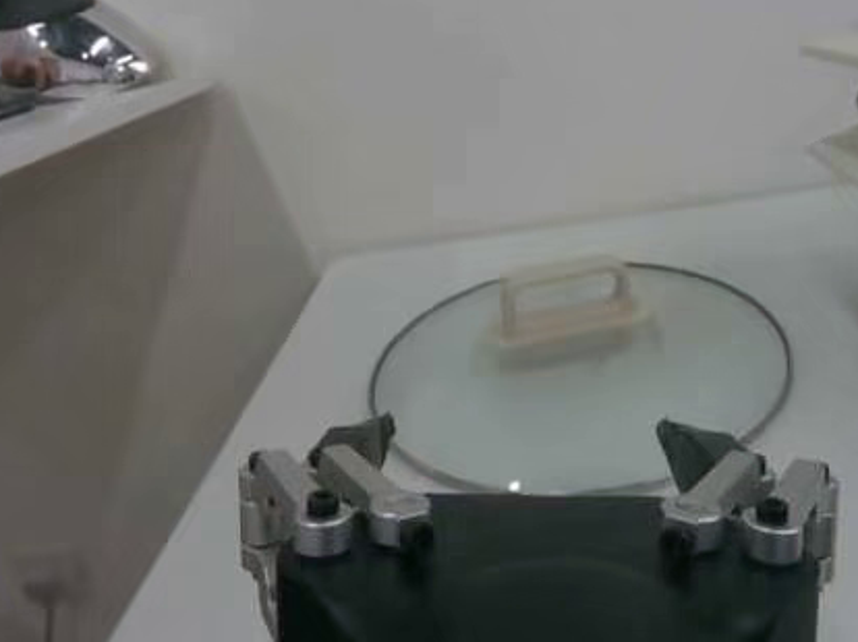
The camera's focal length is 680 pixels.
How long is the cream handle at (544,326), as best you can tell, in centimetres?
8.6 centimeters
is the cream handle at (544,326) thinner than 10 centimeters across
yes
